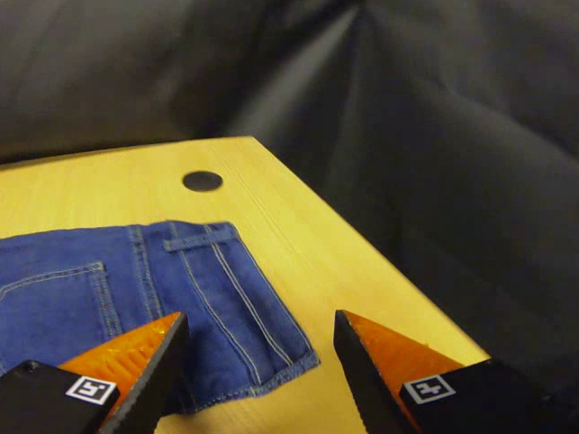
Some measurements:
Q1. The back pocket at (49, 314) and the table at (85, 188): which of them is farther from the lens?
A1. the table

